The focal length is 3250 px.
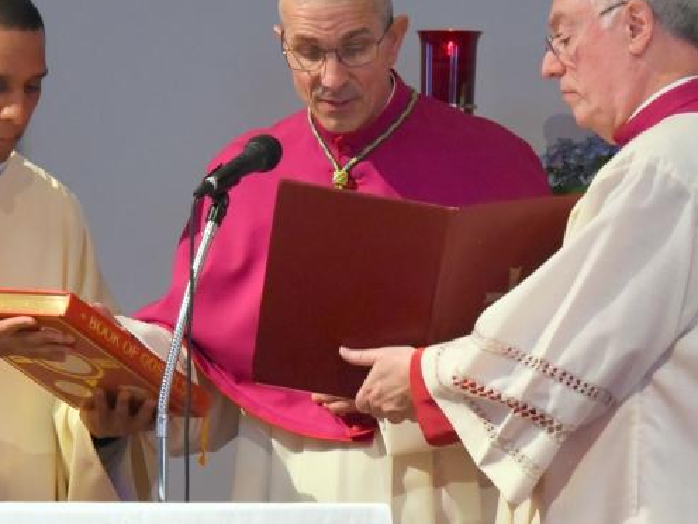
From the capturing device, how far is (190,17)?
10821 millimetres

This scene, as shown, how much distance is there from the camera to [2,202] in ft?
25.3

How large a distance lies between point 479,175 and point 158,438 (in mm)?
2295

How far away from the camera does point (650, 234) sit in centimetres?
586

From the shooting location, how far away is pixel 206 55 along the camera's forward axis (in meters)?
10.8

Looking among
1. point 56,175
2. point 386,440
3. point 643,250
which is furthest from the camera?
point 56,175

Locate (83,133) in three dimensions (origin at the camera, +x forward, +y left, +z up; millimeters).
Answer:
(10884, 889, 431)

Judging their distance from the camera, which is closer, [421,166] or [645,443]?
[645,443]

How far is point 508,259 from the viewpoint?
6.41 metres

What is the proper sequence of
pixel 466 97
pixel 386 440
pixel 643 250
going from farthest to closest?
pixel 466 97
pixel 386 440
pixel 643 250

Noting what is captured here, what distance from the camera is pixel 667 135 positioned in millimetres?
6029

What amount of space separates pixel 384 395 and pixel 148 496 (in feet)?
4.74

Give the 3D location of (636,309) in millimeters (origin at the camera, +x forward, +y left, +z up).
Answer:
(5784, -511, -84)

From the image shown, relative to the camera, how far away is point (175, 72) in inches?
427

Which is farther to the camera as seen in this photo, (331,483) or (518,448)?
(331,483)

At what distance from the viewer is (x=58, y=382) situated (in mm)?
6844

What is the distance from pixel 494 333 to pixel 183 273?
1.80m

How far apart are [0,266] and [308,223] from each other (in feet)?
5.02

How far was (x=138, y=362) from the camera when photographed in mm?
6239

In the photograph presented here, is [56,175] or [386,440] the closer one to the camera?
[386,440]

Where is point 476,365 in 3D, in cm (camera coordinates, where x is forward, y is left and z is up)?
(595, -23, -19)

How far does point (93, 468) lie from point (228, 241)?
2.45 feet

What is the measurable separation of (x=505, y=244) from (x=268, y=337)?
522 mm
